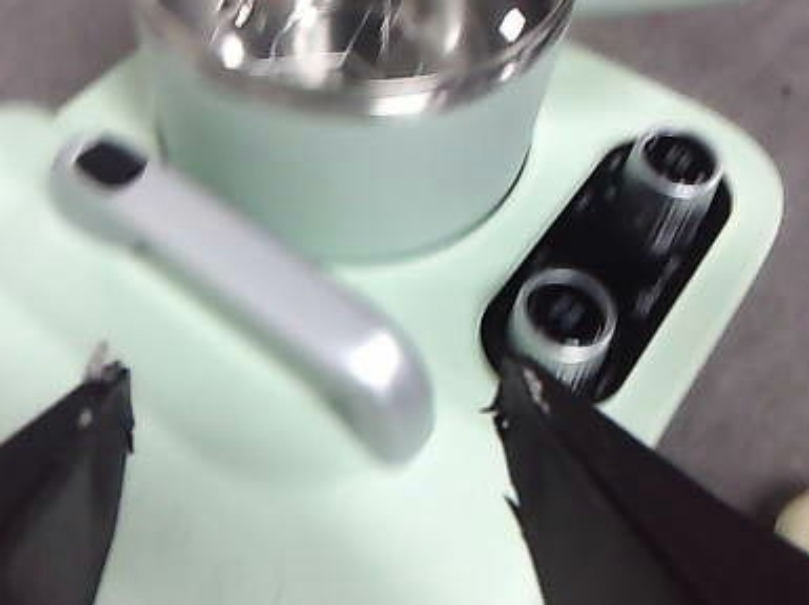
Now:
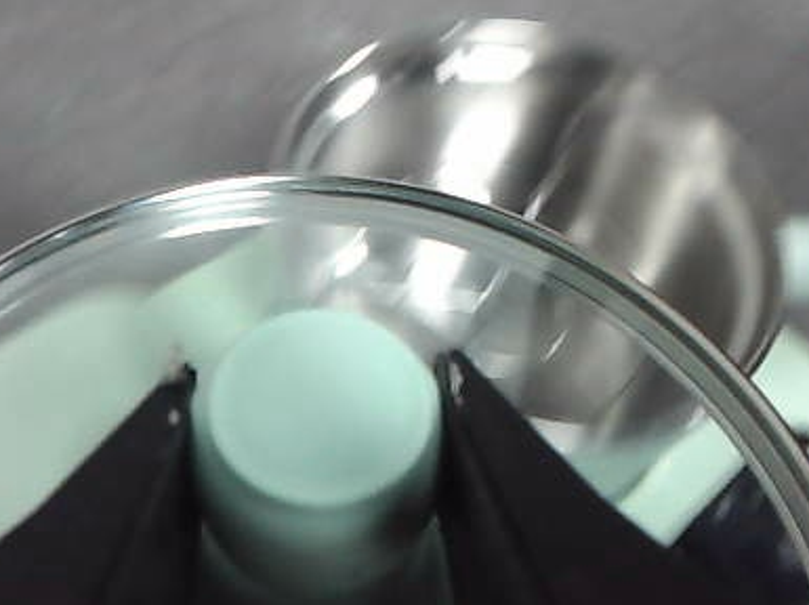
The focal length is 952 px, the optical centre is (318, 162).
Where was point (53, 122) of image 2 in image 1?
out of view
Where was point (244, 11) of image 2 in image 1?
out of view
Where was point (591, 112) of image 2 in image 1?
out of view
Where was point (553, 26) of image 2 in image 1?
out of view
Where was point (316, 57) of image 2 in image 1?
out of view
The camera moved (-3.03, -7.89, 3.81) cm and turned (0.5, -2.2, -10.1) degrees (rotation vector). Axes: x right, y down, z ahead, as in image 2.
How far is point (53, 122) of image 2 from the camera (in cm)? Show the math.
Same point in image 1: out of view, so can't triangulate
Estimated depth: about 48.0 cm
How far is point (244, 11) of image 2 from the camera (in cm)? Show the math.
Same point in image 1: out of view, so can't triangulate
Estimated depth: about 54.0 cm
